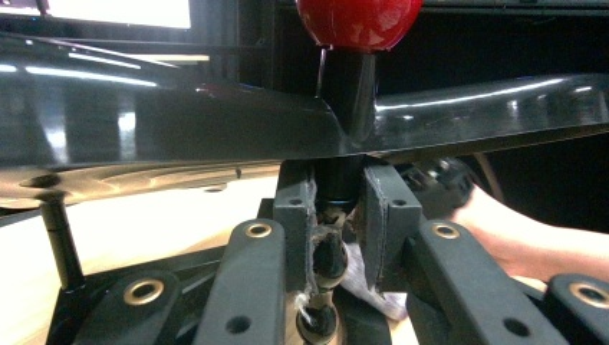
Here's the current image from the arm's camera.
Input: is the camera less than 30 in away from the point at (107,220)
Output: Yes.
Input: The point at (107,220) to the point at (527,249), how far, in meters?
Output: 0.48 m
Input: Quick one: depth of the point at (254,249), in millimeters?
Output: I'd say 65 mm.
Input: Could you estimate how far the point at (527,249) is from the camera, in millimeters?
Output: Estimated at 283 mm.
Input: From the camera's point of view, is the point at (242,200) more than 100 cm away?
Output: No.
